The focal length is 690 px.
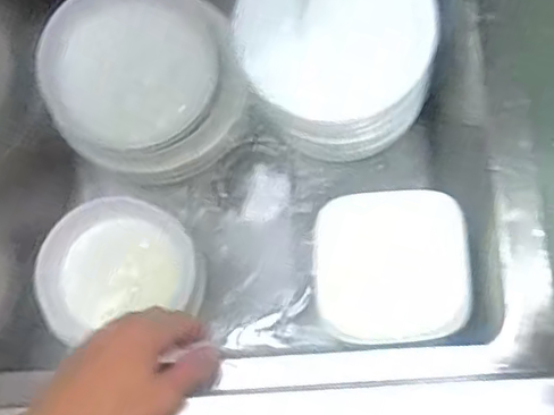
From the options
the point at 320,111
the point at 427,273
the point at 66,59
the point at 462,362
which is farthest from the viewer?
the point at 66,59

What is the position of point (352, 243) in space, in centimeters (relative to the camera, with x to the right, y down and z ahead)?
(7.6, 3.6, 68.5)

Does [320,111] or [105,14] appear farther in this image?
[105,14]

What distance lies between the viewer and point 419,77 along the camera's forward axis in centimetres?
76.9

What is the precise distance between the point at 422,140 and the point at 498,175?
33.2 cm

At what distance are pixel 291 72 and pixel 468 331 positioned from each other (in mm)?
341

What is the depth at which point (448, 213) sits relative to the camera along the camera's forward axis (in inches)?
26.11

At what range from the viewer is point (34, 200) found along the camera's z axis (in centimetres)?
89.7

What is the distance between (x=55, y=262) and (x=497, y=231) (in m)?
0.51

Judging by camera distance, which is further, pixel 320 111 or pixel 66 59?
pixel 66 59

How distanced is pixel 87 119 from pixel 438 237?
0.48 m

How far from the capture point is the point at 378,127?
0.83m

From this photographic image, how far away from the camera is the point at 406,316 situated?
0.67 meters

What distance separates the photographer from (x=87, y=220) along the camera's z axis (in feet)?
2.70

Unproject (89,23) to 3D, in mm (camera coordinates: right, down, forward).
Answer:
(-229, -227, 866)

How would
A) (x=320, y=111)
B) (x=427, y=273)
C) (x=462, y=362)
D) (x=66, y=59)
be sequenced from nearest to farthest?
1. (x=462, y=362)
2. (x=427, y=273)
3. (x=320, y=111)
4. (x=66, y=59)

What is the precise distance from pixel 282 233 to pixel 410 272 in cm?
28.2

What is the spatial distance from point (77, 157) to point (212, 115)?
0.20 meters

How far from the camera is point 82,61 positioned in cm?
87.4

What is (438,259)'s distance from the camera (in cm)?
66.7

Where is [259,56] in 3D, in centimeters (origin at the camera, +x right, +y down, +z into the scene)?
(-1.9, -17.1, 77.8)

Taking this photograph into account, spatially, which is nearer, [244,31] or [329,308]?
[329,308]

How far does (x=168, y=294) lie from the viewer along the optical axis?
32.38 inches
